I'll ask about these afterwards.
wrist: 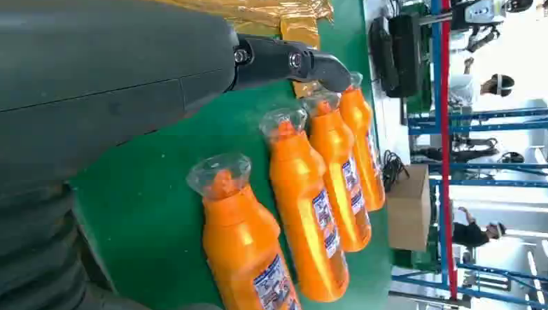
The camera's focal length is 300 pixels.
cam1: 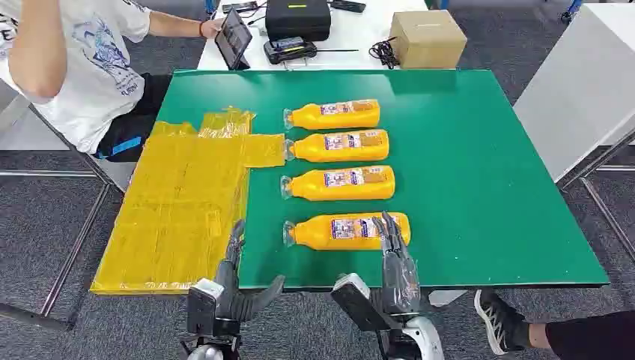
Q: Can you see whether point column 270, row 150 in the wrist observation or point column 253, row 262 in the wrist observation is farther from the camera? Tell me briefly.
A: Looks like point column 270, row 150 in the wrist observation.
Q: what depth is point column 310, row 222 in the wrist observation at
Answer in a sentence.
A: I'd estimate 38.7 cm.
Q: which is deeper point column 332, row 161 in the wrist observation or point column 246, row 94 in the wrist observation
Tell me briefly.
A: Point column 332, row 161 in the wrist observation, by depth.
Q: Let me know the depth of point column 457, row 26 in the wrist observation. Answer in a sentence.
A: It's 294.6 cm away.
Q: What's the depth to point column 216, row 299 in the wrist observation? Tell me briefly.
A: 31.9 cm, roughly.
